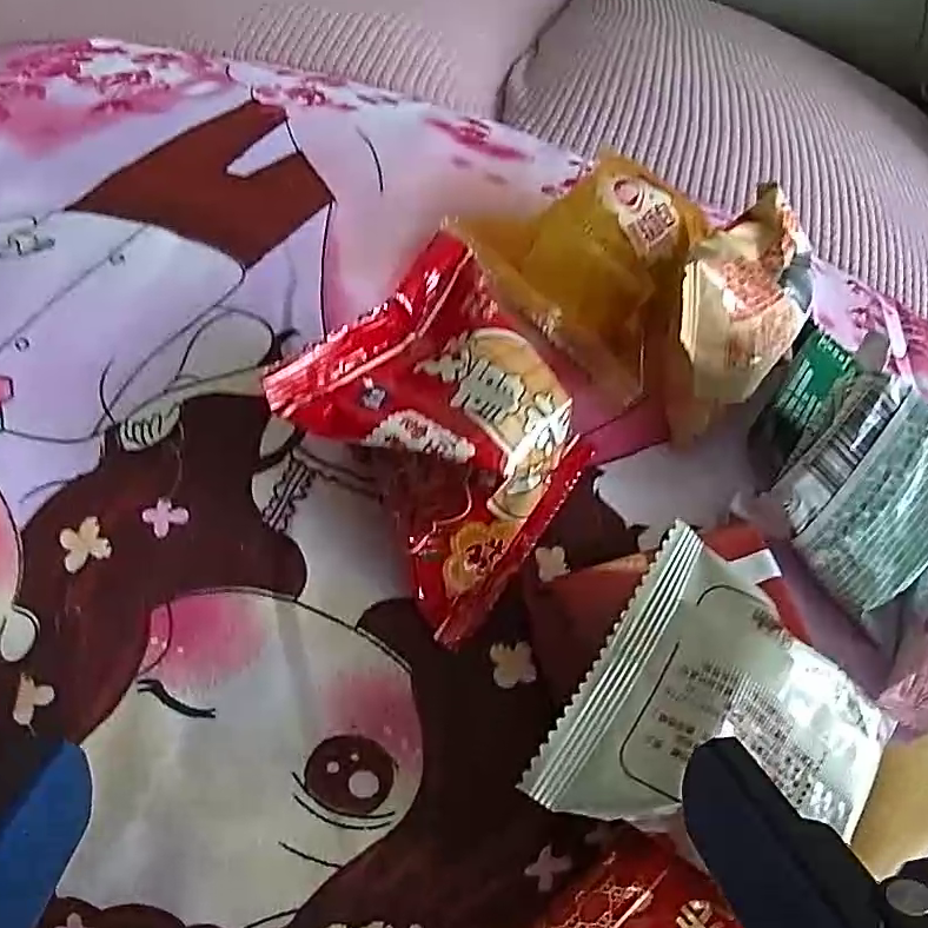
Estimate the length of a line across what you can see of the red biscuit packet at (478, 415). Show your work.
Physical size ≈ 4.9 cm
Endpoints: (384, 484), (548, 366)
Apparent size = √((548 - 384)² + (484 - 366)²) = 202 px
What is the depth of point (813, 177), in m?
0.347
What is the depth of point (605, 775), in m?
0.129
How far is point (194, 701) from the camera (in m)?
0.156
